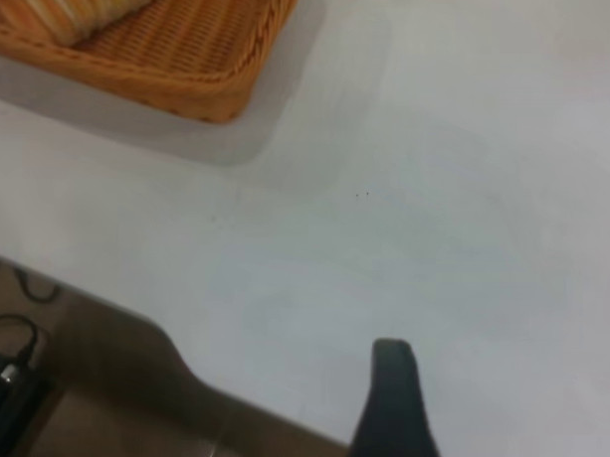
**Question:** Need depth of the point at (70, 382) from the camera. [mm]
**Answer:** 1263 mm or so.

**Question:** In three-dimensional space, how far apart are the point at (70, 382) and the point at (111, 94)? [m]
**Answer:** It's about 0.940 m.

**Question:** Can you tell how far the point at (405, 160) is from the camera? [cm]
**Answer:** The point at (405, 160) sits about 48.3 cm away.

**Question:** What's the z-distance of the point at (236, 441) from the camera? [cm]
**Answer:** Depth: 122.8 cm.

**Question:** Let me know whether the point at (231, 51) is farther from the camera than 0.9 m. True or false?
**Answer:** False

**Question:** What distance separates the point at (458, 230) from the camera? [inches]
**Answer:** Approximately 18.1 in.

